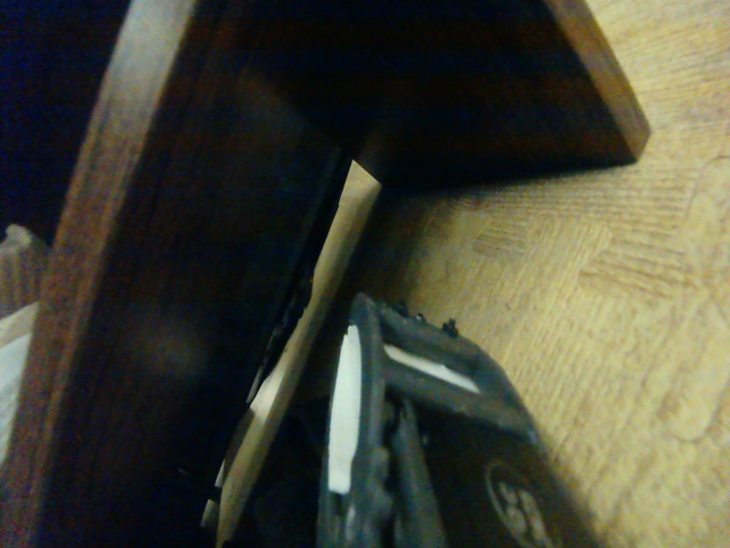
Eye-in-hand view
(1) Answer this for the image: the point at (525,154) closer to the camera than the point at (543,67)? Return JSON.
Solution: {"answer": false}
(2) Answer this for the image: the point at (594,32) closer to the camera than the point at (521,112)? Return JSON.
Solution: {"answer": true}
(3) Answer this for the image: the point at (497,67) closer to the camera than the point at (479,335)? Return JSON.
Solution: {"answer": true}
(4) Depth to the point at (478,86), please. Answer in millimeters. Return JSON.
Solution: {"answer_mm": 113}
